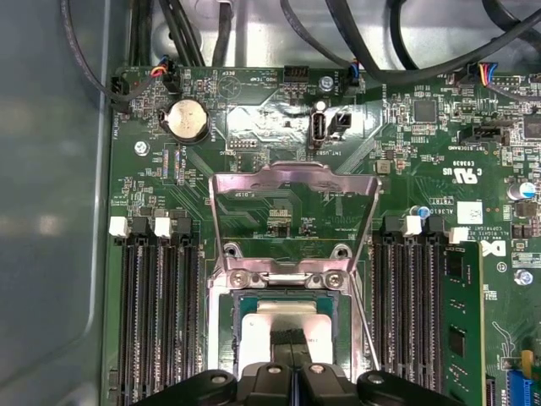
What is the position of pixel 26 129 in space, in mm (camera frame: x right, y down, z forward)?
(-84, -26, 114)

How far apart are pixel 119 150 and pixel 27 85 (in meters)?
0.059

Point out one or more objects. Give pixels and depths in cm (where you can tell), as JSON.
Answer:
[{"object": "raised cpu cover", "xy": [292, 175]}, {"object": "motherboard", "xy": [254, 110], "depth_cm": 17.4}]

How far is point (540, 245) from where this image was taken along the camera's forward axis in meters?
0.170

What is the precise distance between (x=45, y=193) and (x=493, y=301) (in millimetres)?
209

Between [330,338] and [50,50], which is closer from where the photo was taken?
[50,50]

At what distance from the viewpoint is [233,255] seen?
167mm

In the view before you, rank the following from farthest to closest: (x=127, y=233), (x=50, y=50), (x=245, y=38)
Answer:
(x=245, y=38)
(x=127, y=233)
(x=50, y=50)

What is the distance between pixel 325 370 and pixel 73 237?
11.6 cm

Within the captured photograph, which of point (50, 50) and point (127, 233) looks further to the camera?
point (127, 233)

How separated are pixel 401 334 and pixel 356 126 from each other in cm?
10.7

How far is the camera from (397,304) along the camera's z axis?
0.164 metres

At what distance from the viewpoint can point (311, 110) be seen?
17.1 centimetres

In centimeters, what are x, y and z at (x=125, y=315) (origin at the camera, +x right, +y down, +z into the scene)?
(-7.1, 5.3, 16.4)

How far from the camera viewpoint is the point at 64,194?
137 mm

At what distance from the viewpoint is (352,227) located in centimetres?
17.0

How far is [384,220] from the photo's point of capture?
0.506 ft

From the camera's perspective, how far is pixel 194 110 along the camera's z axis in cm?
16.7
